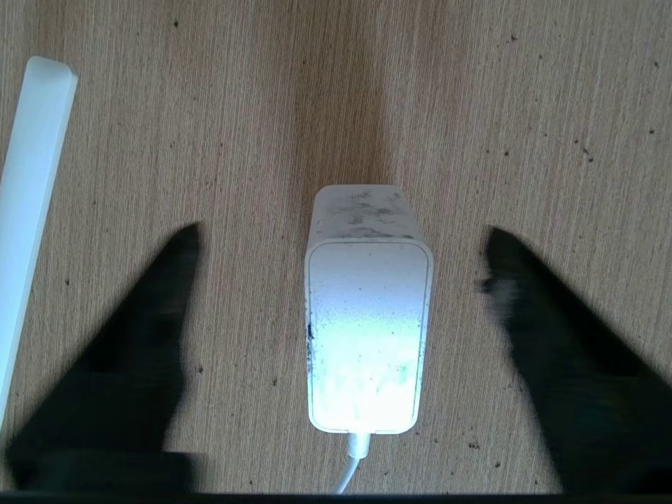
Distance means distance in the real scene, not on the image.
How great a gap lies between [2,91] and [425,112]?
16.3cm

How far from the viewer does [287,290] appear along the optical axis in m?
0.169

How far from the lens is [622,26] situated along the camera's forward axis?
6.39 inches

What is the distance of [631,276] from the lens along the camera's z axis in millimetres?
165

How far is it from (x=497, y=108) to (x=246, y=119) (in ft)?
0.293

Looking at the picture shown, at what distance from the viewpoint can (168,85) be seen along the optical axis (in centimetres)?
16.7

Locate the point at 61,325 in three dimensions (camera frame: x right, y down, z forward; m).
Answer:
(-0.108, 0.029, 0.172)

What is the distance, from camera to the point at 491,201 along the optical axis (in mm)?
166

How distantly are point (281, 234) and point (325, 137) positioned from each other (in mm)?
39

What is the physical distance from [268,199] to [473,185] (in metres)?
0.074

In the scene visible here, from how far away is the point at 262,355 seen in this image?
6.69 inches

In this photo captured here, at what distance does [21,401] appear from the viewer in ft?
0.568

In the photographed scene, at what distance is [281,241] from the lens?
16.8 centimetres

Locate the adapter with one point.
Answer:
(367, 330)

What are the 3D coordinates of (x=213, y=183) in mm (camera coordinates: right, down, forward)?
(-46, -26, 168)
